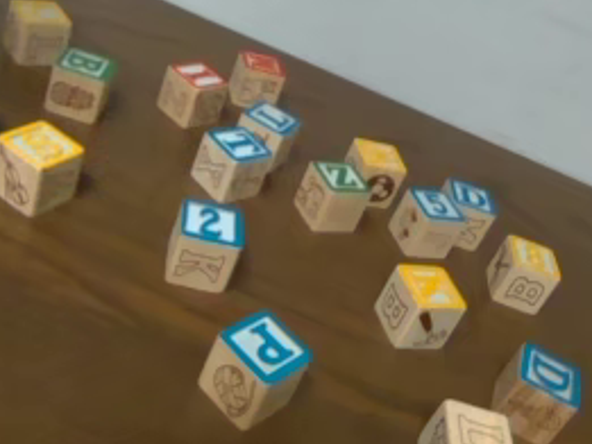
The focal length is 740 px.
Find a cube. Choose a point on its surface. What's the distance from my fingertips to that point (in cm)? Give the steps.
Where the fingertips would meet: pixel (318, 438), depth ≈ 9.5 cm
Cube: pixel (259, 361), depth ≈ 28.9 cm
Forward = object depth − fingertip depth = 28.9 − 9.5 = 19.4 cm
Right of the fingertips ≈ -2.3 cm
Down from the fingertips ≈ 4.1 cm
Distance = √(forward² + right² + down²) = √(19.4² + (-2.3)² + 4.1²) = 20.0 cm
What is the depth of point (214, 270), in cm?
34.8
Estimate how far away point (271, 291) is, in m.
0.373
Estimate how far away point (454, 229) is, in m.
0.442
